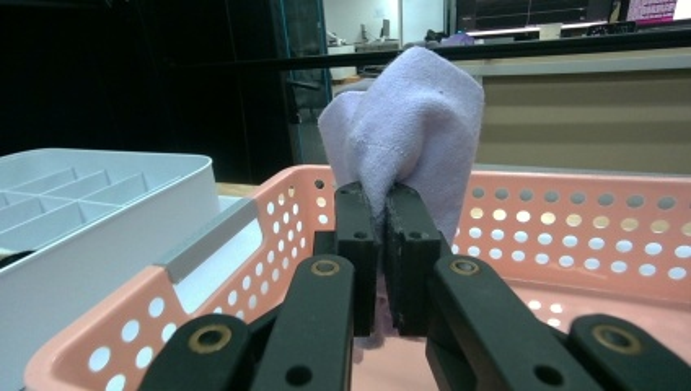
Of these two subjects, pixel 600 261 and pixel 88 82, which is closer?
pixel 600 261

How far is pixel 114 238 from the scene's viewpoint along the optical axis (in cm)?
25.1

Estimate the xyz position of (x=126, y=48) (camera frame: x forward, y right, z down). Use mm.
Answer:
(1297, -806, -543)

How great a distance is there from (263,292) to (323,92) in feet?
5.692

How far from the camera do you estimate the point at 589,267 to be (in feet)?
0.774

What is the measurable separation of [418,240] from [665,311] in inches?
9.36

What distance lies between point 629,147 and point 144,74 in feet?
5.858

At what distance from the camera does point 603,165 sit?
4.212 feet

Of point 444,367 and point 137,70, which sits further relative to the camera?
point 137,70

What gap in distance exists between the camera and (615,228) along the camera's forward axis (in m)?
0.223

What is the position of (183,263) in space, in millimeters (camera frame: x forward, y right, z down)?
(181, -83, 35)

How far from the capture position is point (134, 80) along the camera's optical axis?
1341mm

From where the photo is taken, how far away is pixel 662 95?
1145 mm

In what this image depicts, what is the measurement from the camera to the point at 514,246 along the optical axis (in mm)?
248

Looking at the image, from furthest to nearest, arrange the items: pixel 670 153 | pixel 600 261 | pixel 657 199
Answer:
pixel 670 153
pixel 600 261
pixel 657 199

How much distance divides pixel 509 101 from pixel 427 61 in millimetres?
1386

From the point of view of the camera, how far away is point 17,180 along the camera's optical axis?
17.05 inches

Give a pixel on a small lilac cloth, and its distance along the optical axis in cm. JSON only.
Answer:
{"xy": [414, 131], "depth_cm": 10.3}
